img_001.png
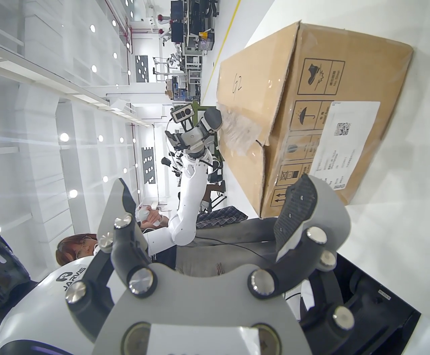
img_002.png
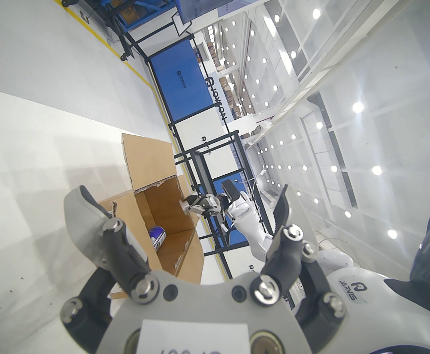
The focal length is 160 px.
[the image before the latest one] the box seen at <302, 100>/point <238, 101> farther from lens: Point <238, 101>
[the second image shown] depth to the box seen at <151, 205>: 651 millimeters
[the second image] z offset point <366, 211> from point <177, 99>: 885 millimeters
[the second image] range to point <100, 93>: 1586 millimeters
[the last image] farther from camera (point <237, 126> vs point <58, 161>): Point <237, 126>
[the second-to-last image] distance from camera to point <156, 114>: 6431 millimeters
